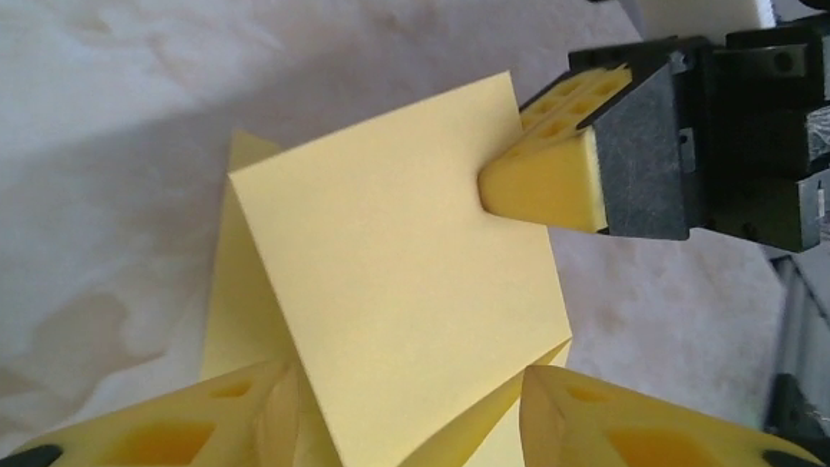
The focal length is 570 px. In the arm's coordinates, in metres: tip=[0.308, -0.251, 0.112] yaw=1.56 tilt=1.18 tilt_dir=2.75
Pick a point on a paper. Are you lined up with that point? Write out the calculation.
Paper: at (412, 302)
Spot straight below the gripper: (176, 453)
Offset right in the picture: about 0.043 m
Offset up in the picture: about 0.040 m
Picture right, in the arm's axes = (cos(yaw), sin(yaw)) = (cos(1.56), sin(1.56)) = (0.011, 1.000)
Picture up, in the arm's axes = (-sin(yaw), cos(yaw)) = (-1.000, 0.011)
Move = offset right * picture right + offset up * picture up = 0.043 * (0.011, 1.000) + 0.040 * (-1.000, 0.011) = (-0.040, 0.043) m
New position = tip + move = (0.308, -0.251) + (-0.040, 0.043) = (0.268, -0.208) m
Length of the move = sqrt((-0.040)^2 + 0.043^2) = 0.059 m
Lined up (within 0.02 m)? 0.059 >= 0.02, so no
